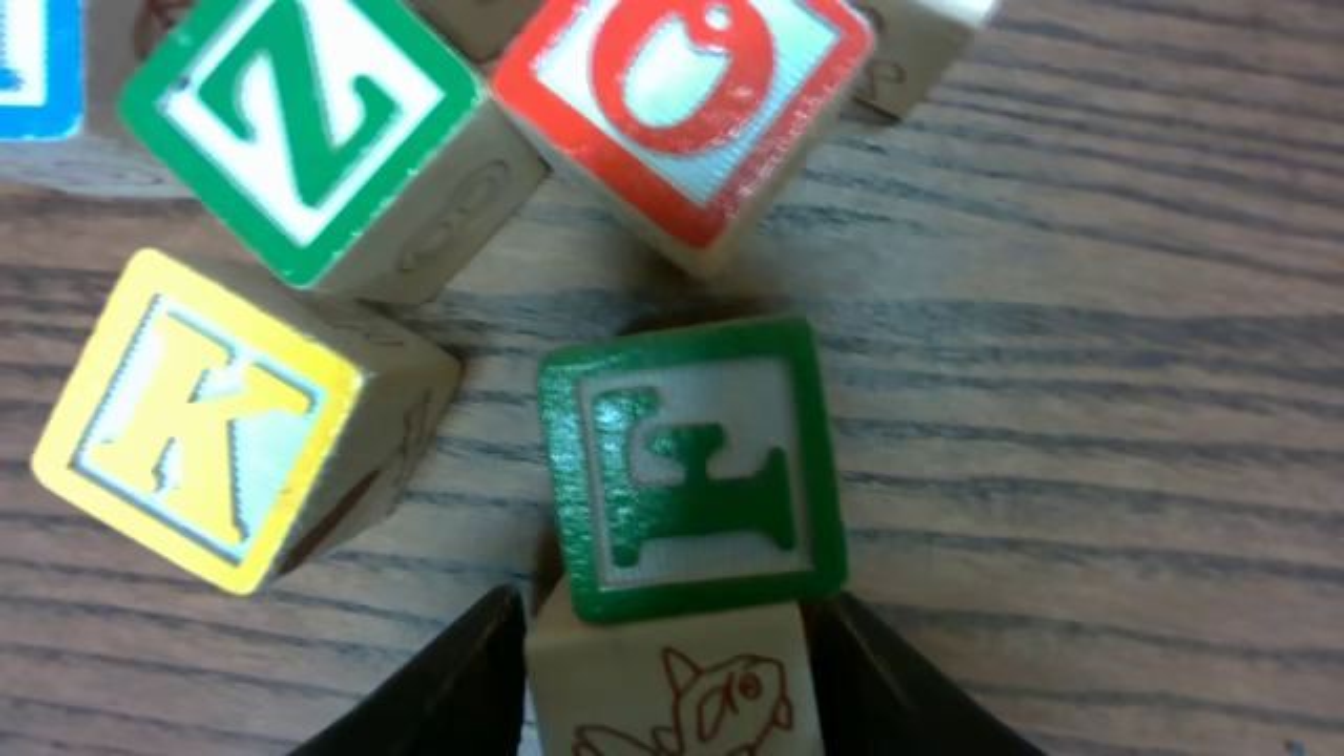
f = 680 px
Is the green-faced block at pixel column 683, row 410's width bigger than 6.9 cm? Reply YES or NO.
NO
depth of the pale block at pixel column 255, row 402
Give it in cm. Roughly is fine.
7
